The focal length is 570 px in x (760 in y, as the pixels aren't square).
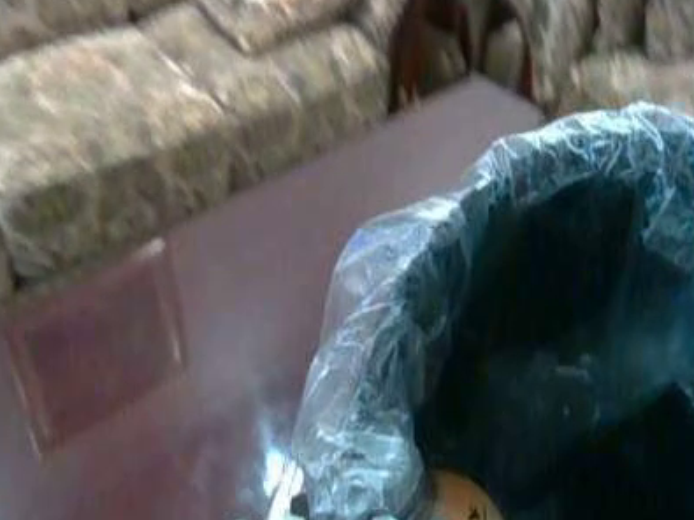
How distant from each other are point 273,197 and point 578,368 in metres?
0.863

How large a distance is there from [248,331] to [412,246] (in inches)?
26.13

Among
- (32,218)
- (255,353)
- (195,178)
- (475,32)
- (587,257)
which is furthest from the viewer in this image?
(475,32)

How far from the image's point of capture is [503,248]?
27.0 cm

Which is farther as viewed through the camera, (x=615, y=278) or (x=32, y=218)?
(x=32, y=218)

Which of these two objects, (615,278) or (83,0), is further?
(83,0)

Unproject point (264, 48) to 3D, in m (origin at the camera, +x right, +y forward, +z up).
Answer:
(-0.236, 1.620, 0.442)

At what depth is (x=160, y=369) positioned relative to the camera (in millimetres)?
811

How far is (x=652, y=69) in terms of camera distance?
1.627m

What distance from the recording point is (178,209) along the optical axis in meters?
1.402

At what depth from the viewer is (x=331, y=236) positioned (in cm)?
103.0

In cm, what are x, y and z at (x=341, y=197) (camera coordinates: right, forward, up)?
(-1.4, 112.1, 8.9)

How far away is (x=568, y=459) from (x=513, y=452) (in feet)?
0.089

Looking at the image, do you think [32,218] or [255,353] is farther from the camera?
[32,218]

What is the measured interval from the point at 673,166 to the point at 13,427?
788mm

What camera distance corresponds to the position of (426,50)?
1879mm

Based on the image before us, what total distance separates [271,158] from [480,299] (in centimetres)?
131.8

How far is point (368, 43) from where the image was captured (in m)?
1.735

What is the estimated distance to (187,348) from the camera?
843mm

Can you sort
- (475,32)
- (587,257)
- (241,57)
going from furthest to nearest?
(475,32) → (241,57) → (587,257)

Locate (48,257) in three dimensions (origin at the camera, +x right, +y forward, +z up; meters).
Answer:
(-0.681, 1.249, 0.006)

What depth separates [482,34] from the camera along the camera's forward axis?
1869 mm

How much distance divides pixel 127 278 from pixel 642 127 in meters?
0.856
